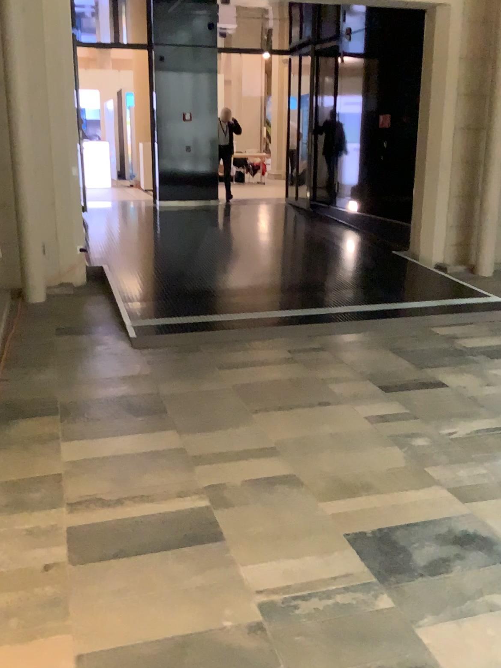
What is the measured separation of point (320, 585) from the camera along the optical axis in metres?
2.42

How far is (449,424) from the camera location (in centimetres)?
376

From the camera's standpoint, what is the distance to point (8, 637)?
7.15ft

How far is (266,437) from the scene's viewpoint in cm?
361

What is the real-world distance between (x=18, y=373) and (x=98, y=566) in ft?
7.20

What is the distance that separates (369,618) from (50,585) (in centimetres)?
110

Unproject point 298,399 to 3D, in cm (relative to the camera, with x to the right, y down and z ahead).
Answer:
(29, 39, 413)

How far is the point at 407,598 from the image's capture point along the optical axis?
2.36m

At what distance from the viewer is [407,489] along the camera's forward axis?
121 inches

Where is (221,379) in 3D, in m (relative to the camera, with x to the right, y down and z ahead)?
(-0.19, 0.30, 4.45)

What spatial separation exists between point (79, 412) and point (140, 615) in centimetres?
179

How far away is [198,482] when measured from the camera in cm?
315

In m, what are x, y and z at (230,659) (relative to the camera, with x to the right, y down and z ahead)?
(-0.06, 0.98, 2.08)

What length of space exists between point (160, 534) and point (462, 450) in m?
1.61

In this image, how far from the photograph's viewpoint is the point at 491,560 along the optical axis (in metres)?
2.56

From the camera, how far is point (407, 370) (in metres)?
4.63
